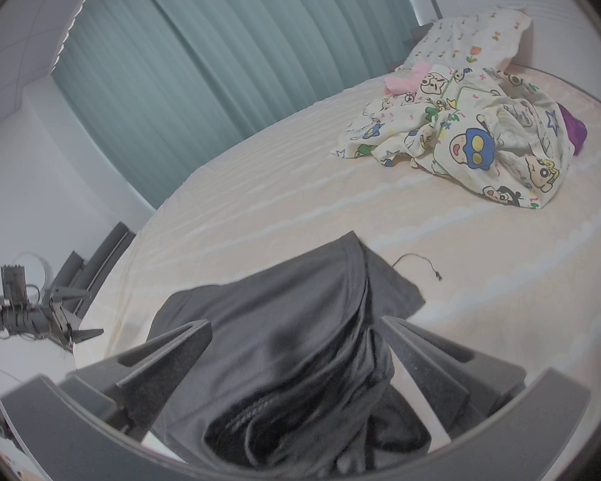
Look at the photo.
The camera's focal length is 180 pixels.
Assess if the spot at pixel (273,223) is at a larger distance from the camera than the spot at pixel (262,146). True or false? false
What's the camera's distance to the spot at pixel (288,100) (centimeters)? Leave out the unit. 116.7
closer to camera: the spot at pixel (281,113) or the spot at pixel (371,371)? spot at pixel (371,371)
